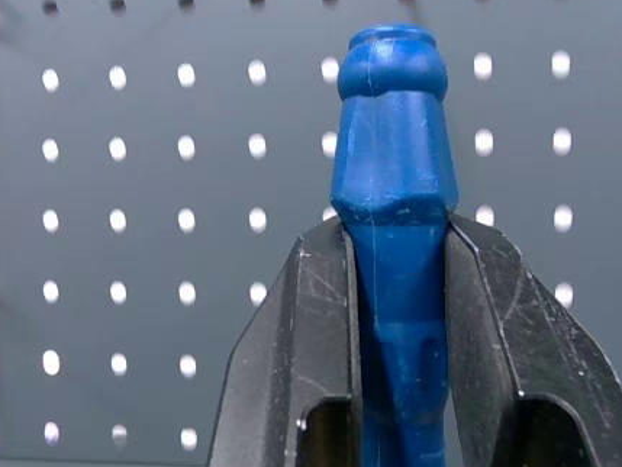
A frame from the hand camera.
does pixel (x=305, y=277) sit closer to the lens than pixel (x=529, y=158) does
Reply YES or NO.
YES

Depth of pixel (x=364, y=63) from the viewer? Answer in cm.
Approx. 9.7 cm

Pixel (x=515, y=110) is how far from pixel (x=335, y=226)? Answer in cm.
Approx. 9.7 cm

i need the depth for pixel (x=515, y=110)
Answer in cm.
Approx. 16.5 cm

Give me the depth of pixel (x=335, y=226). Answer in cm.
Approx. 9.3 cm

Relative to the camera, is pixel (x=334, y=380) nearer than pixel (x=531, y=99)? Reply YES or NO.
YES

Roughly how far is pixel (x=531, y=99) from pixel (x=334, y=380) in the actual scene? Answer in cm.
Approx. 13.1 cm

